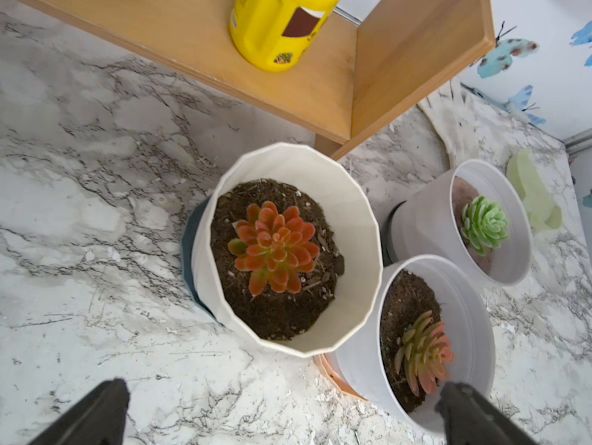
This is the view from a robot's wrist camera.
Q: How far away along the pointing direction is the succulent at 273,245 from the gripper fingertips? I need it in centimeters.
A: Roughly 14 cm ahead of the tips.
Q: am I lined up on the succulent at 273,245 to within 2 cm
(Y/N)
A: N
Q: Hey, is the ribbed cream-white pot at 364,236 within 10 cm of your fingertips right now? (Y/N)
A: N
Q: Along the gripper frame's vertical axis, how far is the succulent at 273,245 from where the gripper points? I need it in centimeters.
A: It's 4 cm down in the gripper's frame.
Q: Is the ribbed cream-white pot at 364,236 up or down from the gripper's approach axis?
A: Shift down.
